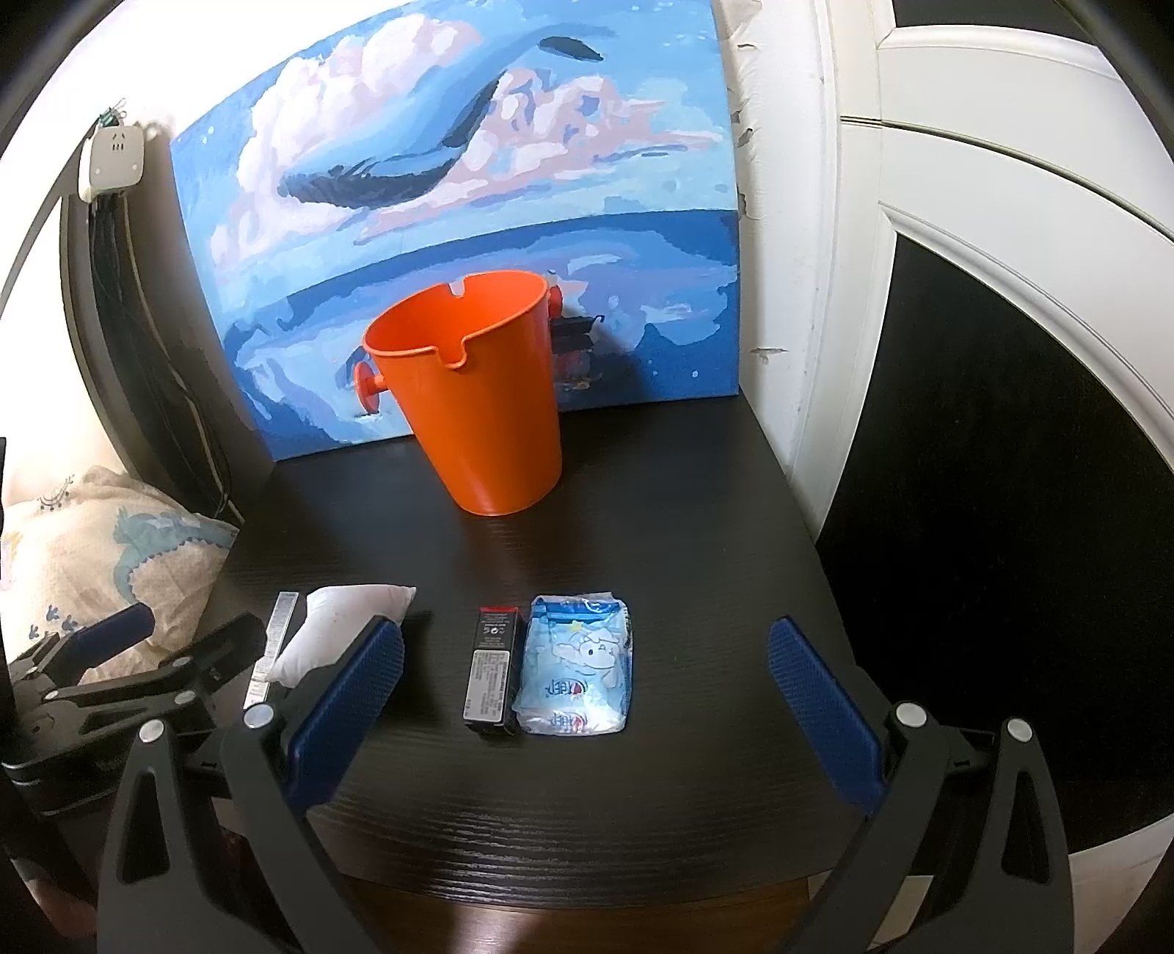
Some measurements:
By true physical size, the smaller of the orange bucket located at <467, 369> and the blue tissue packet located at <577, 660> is the blue tissue packet.
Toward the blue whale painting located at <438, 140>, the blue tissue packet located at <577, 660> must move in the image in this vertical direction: up.
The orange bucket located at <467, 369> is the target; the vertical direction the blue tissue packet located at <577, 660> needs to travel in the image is up.
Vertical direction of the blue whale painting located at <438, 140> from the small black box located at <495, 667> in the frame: up
